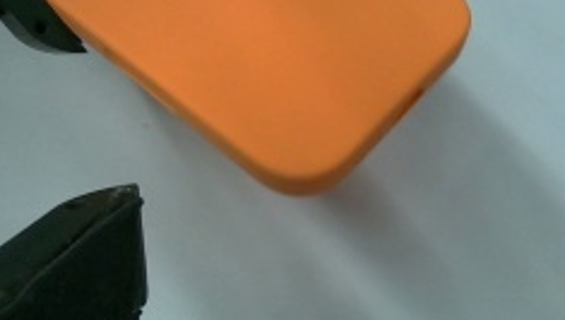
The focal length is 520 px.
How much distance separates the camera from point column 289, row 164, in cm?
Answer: 11.4cm
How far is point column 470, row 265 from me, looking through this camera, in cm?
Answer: 17.3cm
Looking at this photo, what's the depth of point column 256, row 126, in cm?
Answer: 12.0cm
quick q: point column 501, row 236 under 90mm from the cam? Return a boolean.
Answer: False
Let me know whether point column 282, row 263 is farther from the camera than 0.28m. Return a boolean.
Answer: False
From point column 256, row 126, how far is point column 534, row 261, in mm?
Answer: 114mm
